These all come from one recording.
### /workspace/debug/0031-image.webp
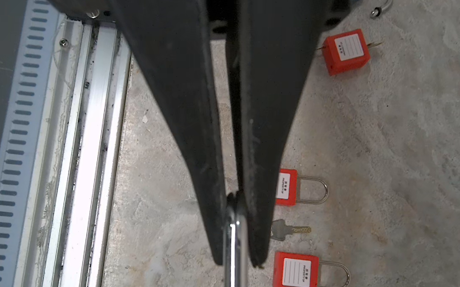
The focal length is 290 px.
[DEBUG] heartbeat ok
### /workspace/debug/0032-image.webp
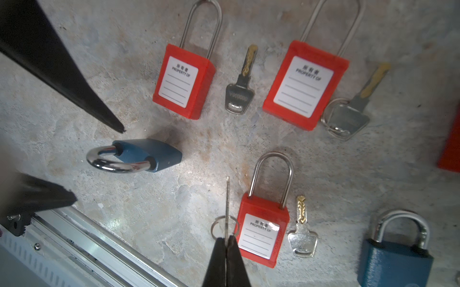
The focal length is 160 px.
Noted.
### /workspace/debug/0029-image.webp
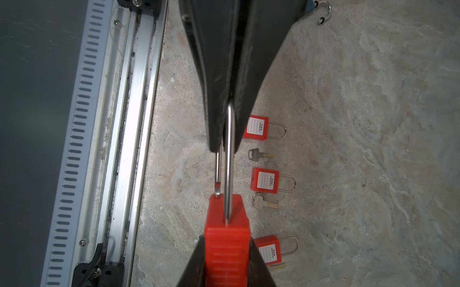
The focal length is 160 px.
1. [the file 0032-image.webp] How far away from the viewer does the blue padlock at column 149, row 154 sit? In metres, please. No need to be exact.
0.13 m or so.
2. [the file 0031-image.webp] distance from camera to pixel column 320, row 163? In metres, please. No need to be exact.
I'd estimate 0.35 m.
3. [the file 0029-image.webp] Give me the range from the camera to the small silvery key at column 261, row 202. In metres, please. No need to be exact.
It's roughly 0.30 m from the lens.
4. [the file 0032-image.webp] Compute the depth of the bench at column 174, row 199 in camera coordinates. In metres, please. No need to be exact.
I'd say 0.17 m.
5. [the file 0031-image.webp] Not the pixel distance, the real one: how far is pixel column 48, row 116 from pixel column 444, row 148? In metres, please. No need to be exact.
About 0.49 m, straight-line.
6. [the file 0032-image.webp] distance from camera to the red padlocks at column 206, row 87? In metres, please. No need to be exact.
It's about 0.14 m away.
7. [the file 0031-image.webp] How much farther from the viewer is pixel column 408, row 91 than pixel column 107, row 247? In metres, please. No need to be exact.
The gap is 0.08 m.
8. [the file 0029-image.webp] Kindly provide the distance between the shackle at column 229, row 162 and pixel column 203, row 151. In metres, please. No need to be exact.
That's roughly 0.23 m.
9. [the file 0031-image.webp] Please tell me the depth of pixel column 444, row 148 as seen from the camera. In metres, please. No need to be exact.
0.37 m from the camera.
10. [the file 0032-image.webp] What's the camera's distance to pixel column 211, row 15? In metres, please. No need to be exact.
Around 0.14 m.
